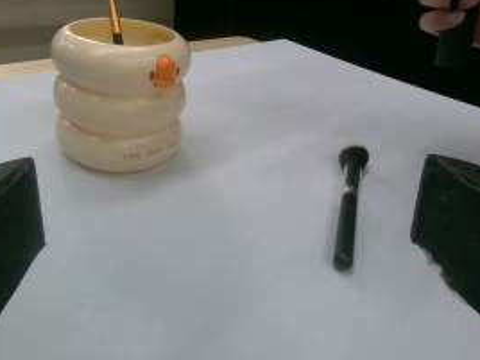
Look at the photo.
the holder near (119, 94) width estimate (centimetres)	9.6
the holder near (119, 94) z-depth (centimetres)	26.4
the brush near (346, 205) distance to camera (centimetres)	28.2
